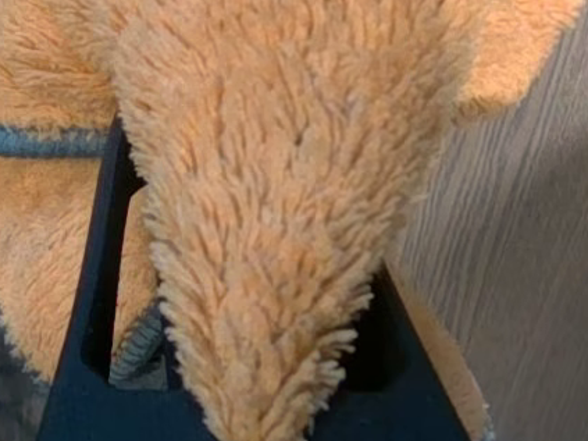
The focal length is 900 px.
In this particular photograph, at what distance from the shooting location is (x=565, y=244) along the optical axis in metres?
0.520

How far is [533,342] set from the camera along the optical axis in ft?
1.811

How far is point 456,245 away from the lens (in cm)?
51.3

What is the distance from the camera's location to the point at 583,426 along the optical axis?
0.588 meters

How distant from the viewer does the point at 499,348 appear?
0.552 meters

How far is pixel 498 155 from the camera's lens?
1.603ft
